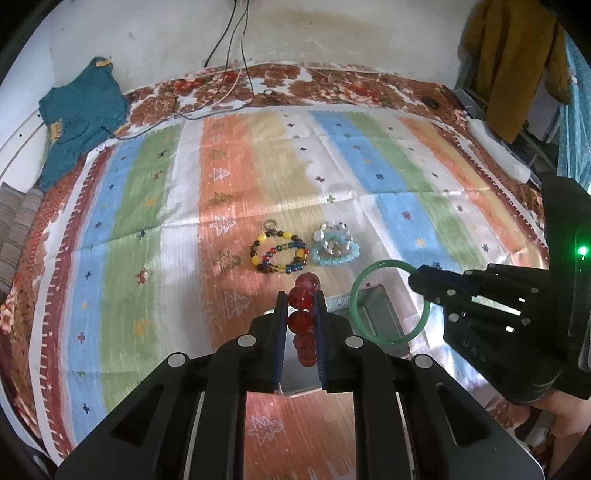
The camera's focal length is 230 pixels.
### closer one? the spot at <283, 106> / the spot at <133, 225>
Of the spot at <283, 106> and the spot at <133, 225>, the lower depth value goes to the spot at <133, 225>.

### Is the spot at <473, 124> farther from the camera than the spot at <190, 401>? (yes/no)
yes

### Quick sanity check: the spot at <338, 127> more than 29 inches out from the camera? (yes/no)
no

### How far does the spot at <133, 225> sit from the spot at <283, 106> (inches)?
The 3D distance between the spot at <283, 106> and the spot at <133, 225> comes to 21.7 inches.

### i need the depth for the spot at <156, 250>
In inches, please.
As far as I can tell, the spot at <156, 250> is 12.0 inches from the camera.

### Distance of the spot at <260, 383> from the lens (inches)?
From the viewpoint of this photo, the spot at <260, 383> is 2.5 inches away.

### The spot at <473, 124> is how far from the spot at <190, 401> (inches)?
A string stretched from the spot at <190, 401> to the spot at <473, 124> would measure 49.0 inches.

